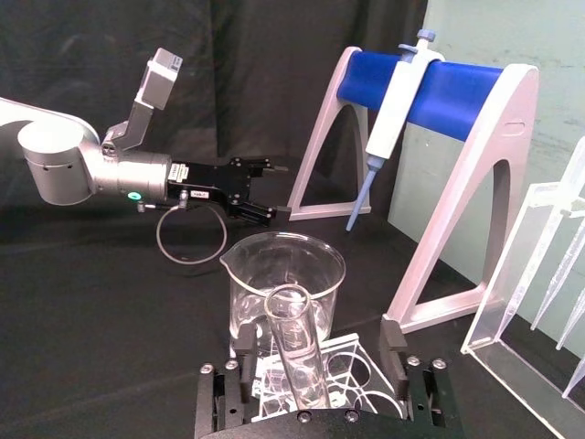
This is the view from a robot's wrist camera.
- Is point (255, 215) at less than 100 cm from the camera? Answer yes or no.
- yes
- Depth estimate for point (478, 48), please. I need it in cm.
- Roughly 74.9 cm from the viewpoint.
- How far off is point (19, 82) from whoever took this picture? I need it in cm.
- Its depth is about 67.0 cm.
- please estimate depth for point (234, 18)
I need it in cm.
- It's roughly 75.6 cm from the lens.
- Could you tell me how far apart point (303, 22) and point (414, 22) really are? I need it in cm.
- roughly 23.5 cm
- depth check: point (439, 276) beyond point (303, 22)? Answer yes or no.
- no
